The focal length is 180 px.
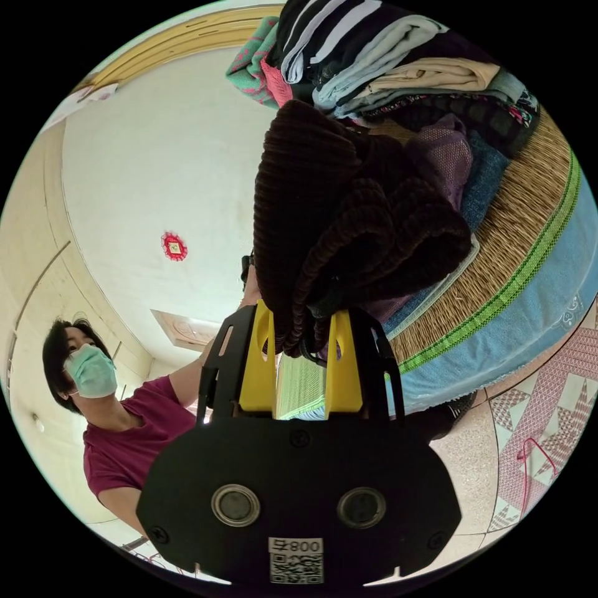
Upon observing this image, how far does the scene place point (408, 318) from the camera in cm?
27.0

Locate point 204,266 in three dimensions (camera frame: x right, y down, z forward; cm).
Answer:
(-117.9, -46.0, 188.6)

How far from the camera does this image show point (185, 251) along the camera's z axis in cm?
172.7

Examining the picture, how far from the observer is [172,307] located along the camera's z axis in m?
2.409

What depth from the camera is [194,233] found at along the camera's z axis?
1576 millimetres

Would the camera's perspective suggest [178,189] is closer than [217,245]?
Yes

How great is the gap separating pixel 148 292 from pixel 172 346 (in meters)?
2.014

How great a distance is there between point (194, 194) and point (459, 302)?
195.9 centimetres

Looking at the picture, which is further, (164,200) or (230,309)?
(230,309)

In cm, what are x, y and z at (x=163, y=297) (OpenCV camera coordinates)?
(-218.3, -11.4, 224.1)

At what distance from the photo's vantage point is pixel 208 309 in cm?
245.6

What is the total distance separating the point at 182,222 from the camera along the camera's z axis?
146.5cm

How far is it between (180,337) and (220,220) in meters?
3.134

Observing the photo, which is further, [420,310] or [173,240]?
[173,240]

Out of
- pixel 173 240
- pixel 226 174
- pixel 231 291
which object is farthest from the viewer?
pixel 231 291

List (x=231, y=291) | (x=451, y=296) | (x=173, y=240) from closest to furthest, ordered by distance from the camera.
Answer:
(x=451, y=296), (x=173, y=240), (x=231, y=291)

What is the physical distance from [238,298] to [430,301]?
7.525ft

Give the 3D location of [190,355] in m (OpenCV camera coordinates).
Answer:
(-2.892, 1.300, 3.888)

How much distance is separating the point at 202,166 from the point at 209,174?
10.1 cm

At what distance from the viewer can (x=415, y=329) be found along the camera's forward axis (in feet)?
0.893

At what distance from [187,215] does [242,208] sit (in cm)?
59.8

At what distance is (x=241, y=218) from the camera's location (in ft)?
4.991

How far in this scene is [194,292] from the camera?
7.175 ft
